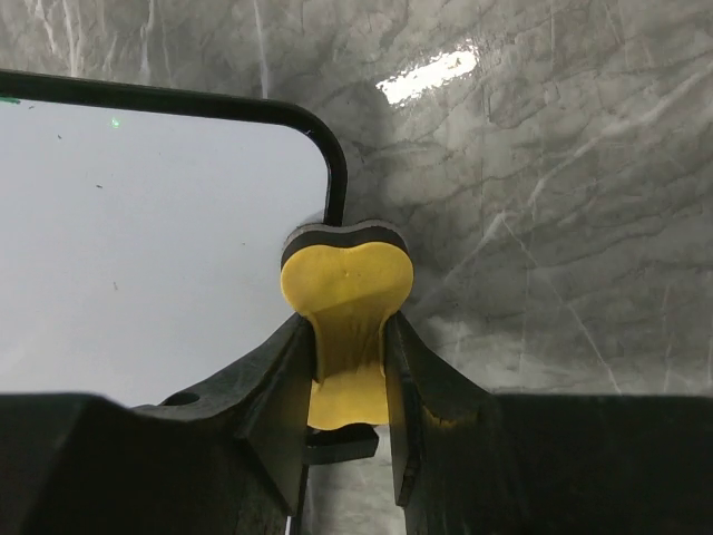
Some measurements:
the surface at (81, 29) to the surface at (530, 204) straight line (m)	0.191
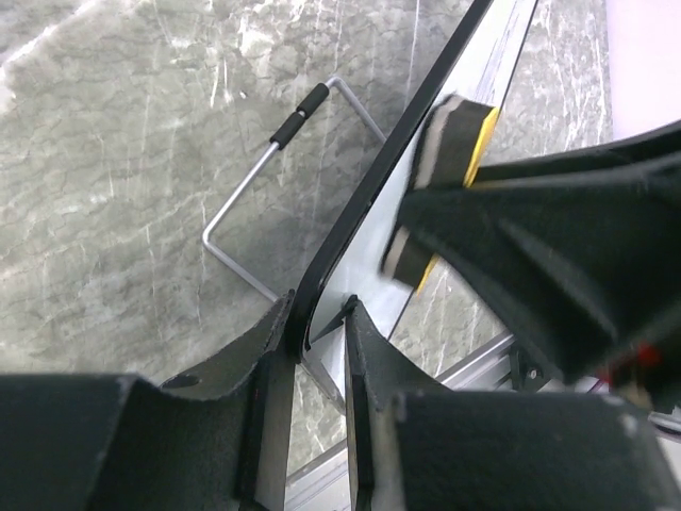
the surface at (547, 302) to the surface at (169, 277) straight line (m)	0.191
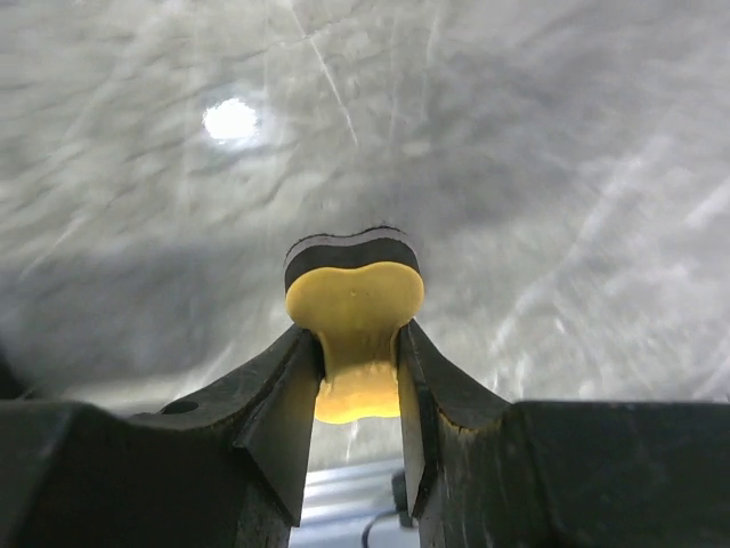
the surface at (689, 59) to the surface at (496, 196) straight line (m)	0.074
